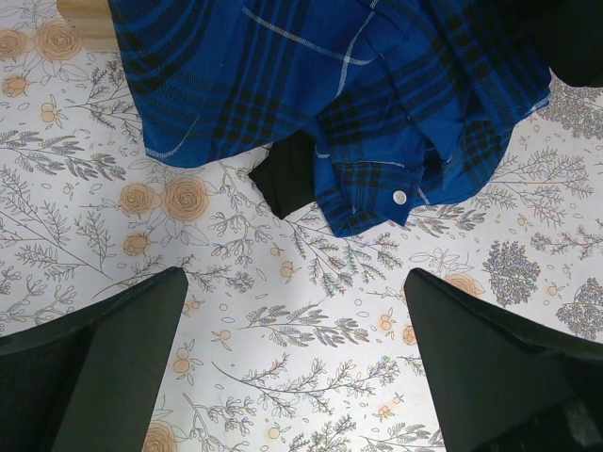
[INFO] camera-to-spot at (x=363, y=88) distance: 9.7 inches.
[INFO] camera-to-spot at (x=210, y=207) distance: 12.5 inches.
[INFO] camera-to-spot at (x=124, y=218) distance: 12.1 inches.
[INFO] camera-to-spot at (x=567, y=169) distance: 14.6 inches.
[INFO] camera-to-spot at (x=427, y=25) distance: 8.1 inches.
[INFO] camera-to-spot at (x=307, y=49) distance: 9.2 inches.
